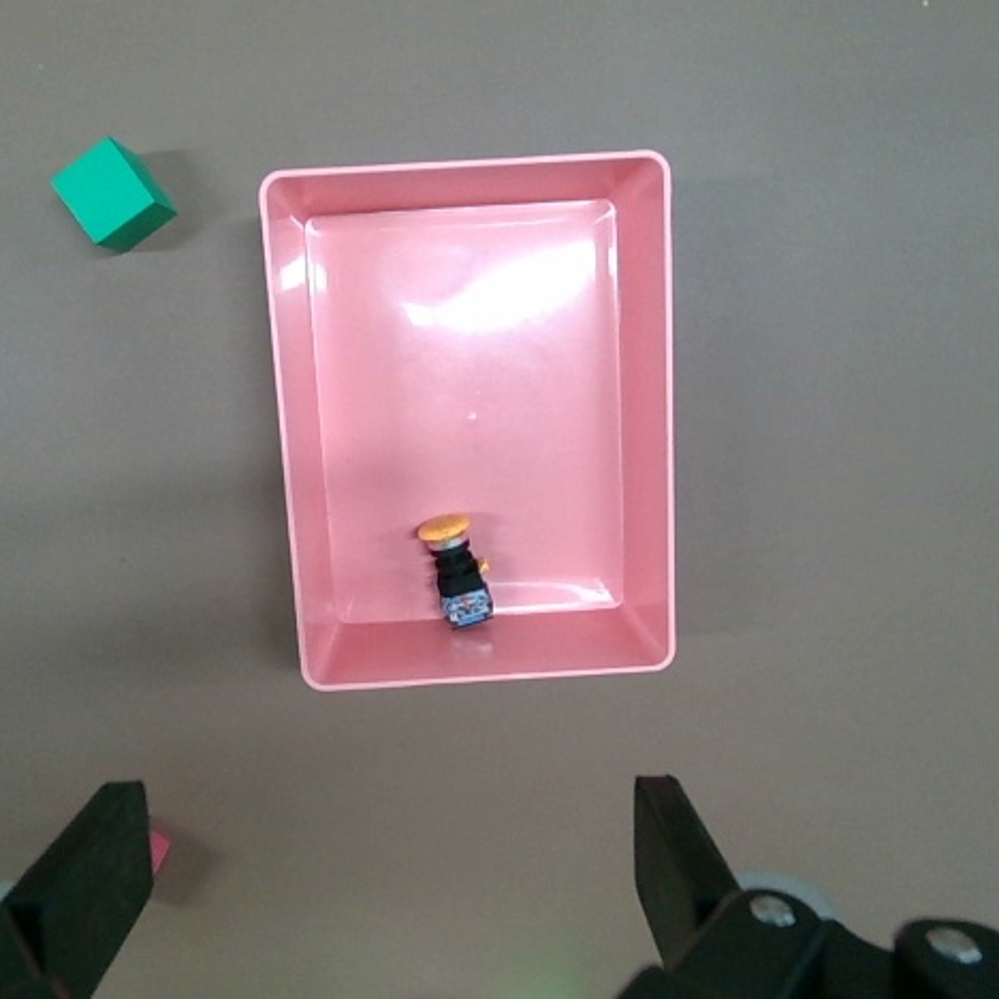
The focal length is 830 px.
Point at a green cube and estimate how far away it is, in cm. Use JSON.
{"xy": [112, 193], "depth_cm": 52.3}
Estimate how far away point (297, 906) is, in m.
0.670
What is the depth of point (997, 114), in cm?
56.6
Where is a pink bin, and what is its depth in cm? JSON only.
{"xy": [472, 310], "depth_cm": 58.7}
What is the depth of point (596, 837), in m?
0.662
